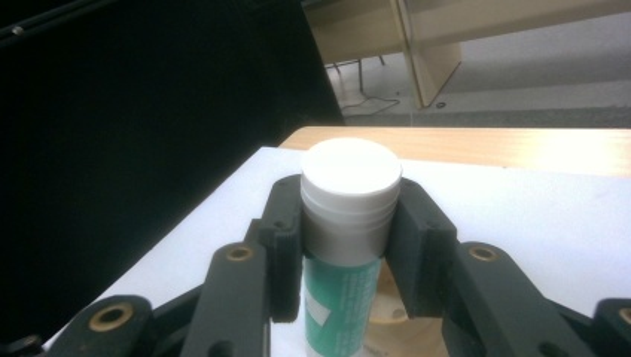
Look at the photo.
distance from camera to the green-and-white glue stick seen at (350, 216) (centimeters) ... 8.0
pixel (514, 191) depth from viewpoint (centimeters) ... 29.7
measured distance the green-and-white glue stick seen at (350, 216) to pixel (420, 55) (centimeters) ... 174.7
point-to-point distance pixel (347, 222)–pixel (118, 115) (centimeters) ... 108.3
